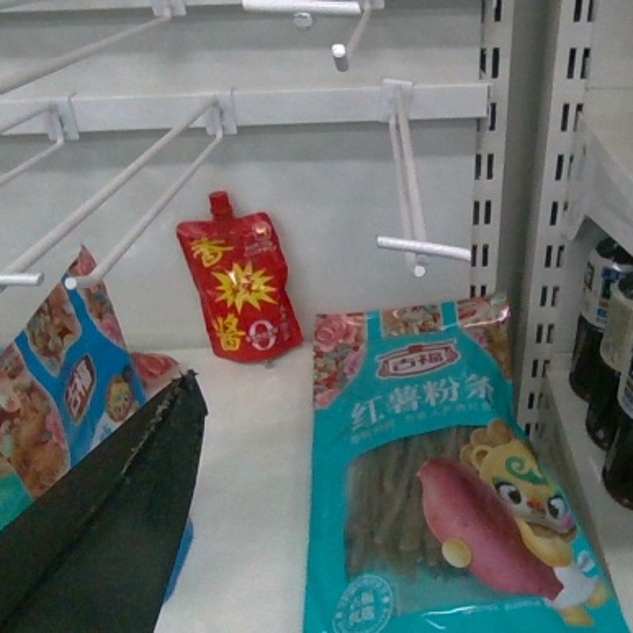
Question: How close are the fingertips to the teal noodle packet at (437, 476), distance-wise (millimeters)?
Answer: 403 mm

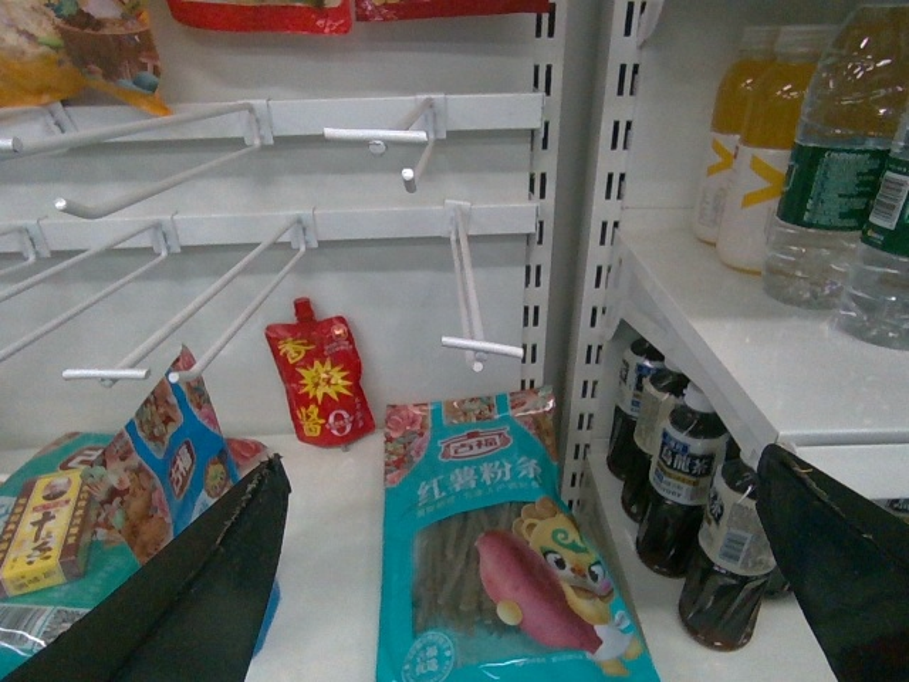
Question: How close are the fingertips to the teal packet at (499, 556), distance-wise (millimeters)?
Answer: 395 mm

